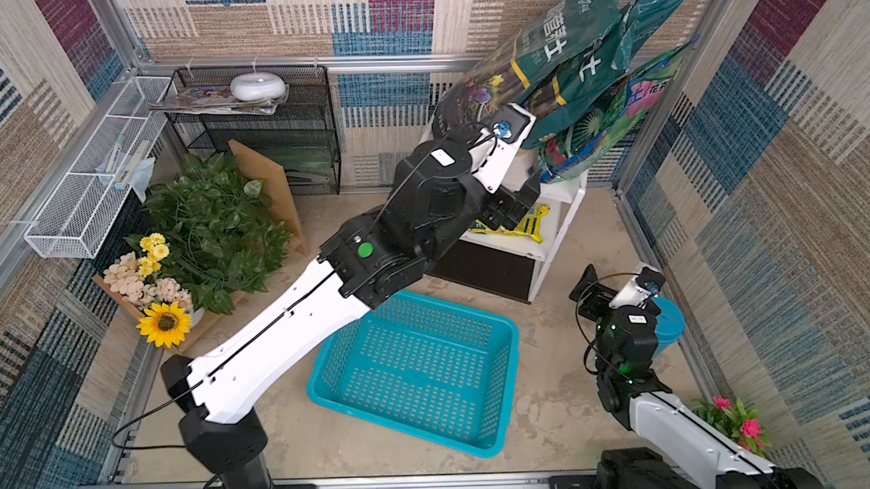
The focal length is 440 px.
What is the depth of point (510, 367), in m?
0.803
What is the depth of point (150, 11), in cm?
87.1
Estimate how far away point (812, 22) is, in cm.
68.6
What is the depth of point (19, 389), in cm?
66.3
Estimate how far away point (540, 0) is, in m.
0.870
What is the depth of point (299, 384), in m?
0.786
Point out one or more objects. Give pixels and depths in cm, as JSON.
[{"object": "black mesh rack", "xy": [302, 136], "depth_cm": 112.9}, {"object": "green leafy plant", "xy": [206, 215], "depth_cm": 83.8}, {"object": "white round device", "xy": [256, 86], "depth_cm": 87.8}, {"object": "yellow sunflower", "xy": [163, 325], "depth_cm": 71.2}, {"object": "pink and yellow flower bouquet", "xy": [135, 276], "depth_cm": 75.6}, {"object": "magazines on rack", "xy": [212, 99], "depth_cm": 92.7}]
